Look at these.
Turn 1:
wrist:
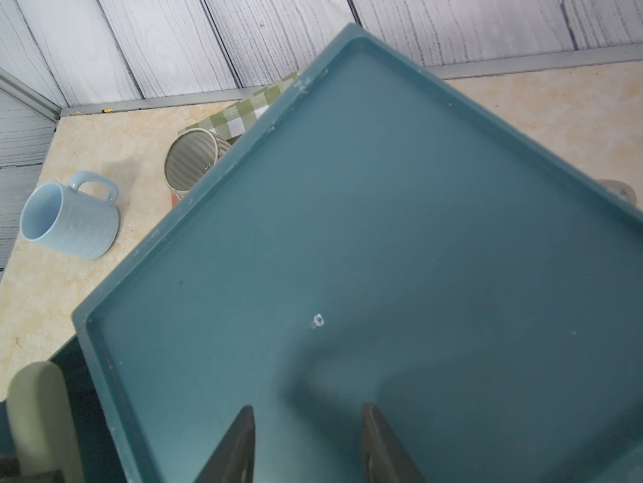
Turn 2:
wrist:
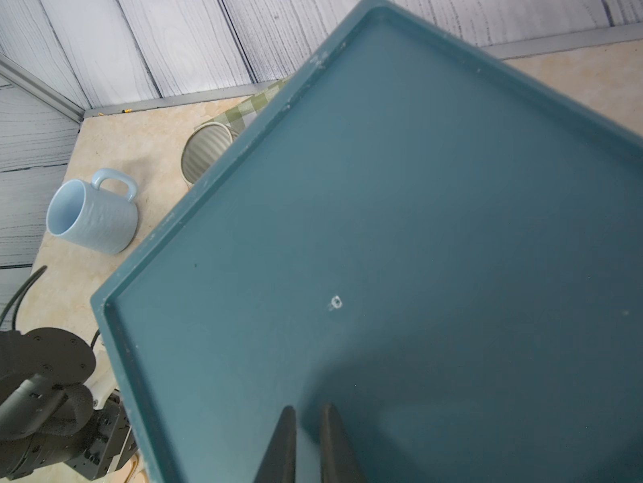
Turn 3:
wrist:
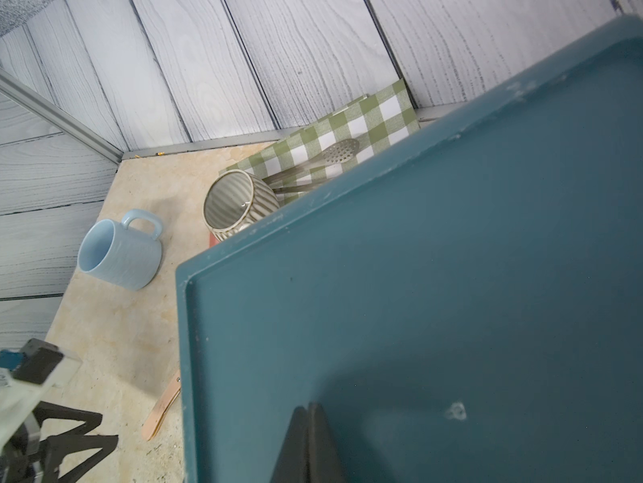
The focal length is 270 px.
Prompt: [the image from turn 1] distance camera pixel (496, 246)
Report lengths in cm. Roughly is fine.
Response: roughly 10 cm

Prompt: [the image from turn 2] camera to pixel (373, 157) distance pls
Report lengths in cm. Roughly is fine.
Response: roughly 12 cm

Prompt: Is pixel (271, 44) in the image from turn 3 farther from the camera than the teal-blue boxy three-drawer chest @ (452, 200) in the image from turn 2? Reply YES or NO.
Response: YES

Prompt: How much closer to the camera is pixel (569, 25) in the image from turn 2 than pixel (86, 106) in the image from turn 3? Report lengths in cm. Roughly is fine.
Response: 29 cm

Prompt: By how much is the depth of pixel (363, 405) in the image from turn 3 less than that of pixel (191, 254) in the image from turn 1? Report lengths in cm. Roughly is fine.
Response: 4 cm

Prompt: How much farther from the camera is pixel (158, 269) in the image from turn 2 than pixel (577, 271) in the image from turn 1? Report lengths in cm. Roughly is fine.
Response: 3 cm

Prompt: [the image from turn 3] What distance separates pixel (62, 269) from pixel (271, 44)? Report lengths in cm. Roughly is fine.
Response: roughly 66 cm

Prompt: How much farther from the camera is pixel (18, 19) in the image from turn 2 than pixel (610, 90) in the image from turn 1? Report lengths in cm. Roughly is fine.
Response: 15 cm

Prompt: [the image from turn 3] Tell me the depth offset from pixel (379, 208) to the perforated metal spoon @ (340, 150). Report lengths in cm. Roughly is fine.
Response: roughly 29 cm

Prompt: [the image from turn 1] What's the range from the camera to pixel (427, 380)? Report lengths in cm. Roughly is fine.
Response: roughly 9 cm

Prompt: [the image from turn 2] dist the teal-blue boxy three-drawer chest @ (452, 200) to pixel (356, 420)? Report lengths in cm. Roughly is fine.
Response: roughly 8 cm

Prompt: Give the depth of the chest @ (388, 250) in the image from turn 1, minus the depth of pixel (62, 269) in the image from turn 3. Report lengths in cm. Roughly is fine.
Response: -50 cm

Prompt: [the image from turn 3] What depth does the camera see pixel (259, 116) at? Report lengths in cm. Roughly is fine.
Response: roughly 50 cm

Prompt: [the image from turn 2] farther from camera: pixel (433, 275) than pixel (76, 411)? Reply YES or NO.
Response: NO

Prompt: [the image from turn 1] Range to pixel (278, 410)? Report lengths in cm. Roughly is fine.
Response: roughly 10 cm

